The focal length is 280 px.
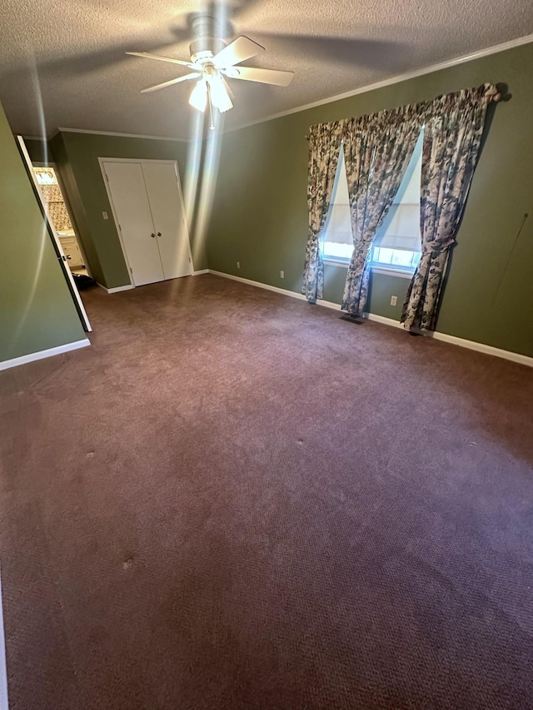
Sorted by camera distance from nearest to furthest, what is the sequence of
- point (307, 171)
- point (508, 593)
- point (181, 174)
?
1. point (508, 593)
2. point (307, 171)
3. point (181, 174)

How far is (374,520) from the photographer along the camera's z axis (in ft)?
4.75

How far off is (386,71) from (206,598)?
4.02 metres

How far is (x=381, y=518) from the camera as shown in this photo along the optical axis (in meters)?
1.45

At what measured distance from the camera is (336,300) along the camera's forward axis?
3926mm

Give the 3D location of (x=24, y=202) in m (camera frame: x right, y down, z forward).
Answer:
(-2.18, -1.38, 2.56)

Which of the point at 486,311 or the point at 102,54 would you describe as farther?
the point at 486,311

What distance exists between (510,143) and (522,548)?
113 inches

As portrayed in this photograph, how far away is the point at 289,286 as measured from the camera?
4.54m

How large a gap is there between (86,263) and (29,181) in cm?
356

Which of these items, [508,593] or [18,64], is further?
[18,64]

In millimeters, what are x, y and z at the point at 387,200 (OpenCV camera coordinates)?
(1260, -1610, 2945)

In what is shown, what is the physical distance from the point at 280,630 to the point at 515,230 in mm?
3251

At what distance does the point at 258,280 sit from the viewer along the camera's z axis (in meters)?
5.05

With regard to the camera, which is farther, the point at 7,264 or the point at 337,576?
the point at 7,264

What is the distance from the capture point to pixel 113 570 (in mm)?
1285

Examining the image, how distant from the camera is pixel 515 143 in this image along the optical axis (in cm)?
226

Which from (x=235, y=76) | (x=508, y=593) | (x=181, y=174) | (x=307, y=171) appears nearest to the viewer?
(x=508, y=593)

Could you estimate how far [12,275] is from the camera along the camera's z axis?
8.76 feet

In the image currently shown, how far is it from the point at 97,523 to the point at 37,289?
248 centimetres

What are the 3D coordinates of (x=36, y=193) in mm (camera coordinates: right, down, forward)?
(-2308, -1619, 2840)

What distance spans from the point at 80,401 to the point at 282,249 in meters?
3.41

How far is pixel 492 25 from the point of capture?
1859 millimetres
